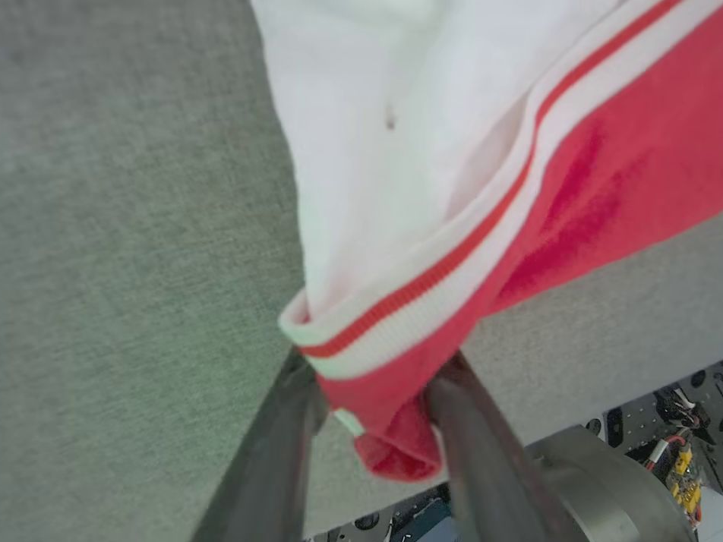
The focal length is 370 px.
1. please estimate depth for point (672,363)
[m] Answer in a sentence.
The camera sees point (672,363) at a depth of 0.156 metres.
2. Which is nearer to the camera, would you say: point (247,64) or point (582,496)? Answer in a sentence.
Between point (247,64) and point (582,496), the one more in the foreground is point (247,64).
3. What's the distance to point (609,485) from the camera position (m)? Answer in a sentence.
By my estimate, point (609,485) is 0.333 metres from the camera.
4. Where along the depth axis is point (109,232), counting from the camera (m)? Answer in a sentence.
The z-distance from the camera to point (109,232) is 0.096 metres.
